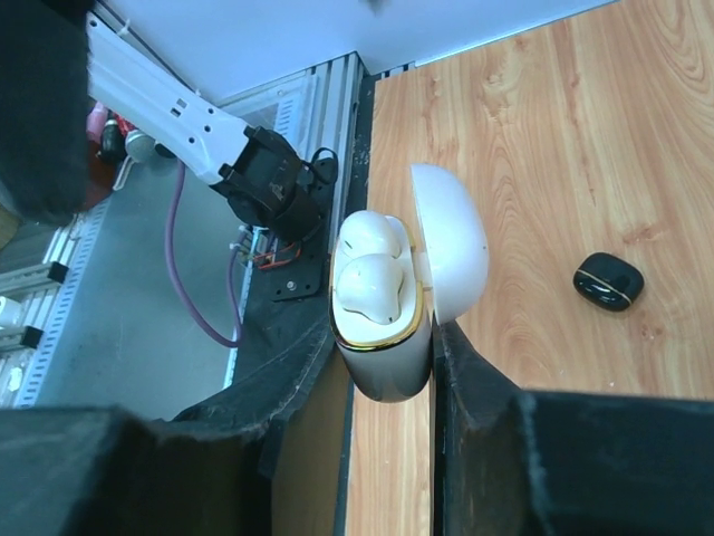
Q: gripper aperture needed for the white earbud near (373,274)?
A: Roughly 1.4cm.
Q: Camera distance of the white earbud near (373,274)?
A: Roughly 10.7cm.
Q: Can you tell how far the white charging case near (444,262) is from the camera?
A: Estimated at 11.3cm.
